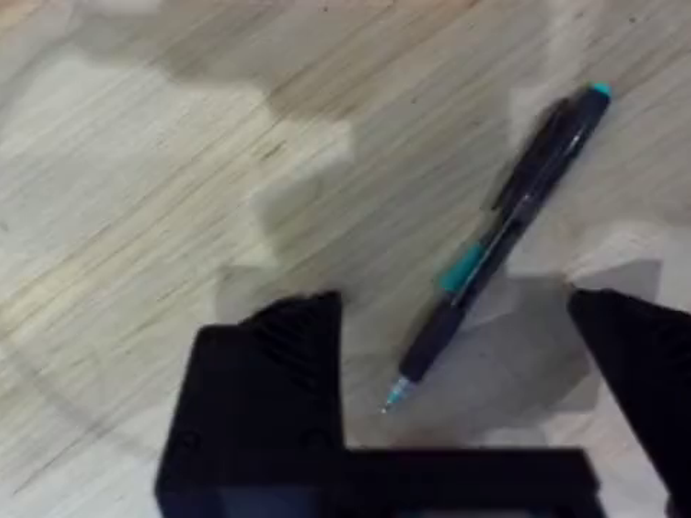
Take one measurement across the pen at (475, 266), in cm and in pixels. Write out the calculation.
Actual size ≈ 14.3 cm
Edges: (386, 400), (597, 84)
Apparent size = sqrt((597 - 386)^2 + (400 - 84)^2) = 380 px
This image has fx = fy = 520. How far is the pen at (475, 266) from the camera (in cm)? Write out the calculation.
Depth = focal length * actual size / apparent size = 520 * 14.3 / 380 = 19.6 cm
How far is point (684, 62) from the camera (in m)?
0.19
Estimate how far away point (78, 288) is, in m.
0.20
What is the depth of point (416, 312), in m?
0.21
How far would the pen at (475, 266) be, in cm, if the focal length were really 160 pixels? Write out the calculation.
Depth = focal length * actual size / apparent size = 160 * 14.3 / 380 = 6.0 cm
